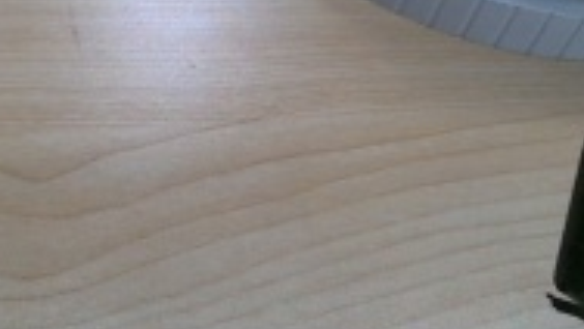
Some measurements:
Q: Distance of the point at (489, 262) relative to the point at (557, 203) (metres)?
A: Around 0.031 m.
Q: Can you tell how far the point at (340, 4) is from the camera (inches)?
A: About 8.6 in.
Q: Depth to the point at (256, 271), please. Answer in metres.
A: 0.142 m.
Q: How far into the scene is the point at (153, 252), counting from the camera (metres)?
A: Approximately 0.138 m.
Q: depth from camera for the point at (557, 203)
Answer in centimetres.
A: I'd say 18.0 cm.
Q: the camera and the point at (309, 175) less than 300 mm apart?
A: Yep
